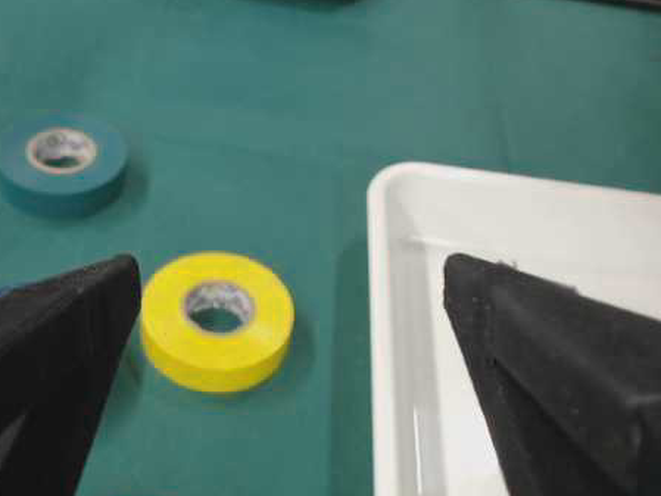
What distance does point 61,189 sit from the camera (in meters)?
0.491

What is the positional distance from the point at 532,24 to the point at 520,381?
653mm

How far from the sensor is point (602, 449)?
96 mm

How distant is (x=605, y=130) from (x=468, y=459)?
0.301 m

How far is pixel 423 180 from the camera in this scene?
512mm

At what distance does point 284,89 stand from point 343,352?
218 millimetres

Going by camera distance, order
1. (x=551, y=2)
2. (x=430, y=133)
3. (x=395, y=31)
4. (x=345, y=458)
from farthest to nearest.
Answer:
(x=551, y=2) > (x=395, y=31) > (x=430, y=133) > (x=345, y=458)

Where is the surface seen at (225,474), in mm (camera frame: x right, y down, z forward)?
(-45, 97, 409)

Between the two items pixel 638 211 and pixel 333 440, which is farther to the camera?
pixel 638 211

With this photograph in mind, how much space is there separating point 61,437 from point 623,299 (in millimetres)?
450

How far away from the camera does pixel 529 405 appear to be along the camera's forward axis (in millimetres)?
129

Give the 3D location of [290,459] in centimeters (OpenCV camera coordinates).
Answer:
(-1.8, 9.3, 42.0)

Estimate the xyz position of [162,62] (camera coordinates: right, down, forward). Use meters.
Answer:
(-0.109, -0.120, 0.614)

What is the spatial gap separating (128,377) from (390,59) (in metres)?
0.326

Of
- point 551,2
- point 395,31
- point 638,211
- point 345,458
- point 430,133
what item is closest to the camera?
point 345,458

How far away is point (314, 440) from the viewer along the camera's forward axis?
1.407ft

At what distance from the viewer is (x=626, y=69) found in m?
0.709

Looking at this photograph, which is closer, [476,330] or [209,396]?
[476,330]

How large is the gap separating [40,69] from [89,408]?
0.497 meters

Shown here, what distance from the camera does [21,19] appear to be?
0.621 m

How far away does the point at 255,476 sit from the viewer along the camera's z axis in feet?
1.349

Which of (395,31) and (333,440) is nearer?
(333,440)

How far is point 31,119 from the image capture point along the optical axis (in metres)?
0.531
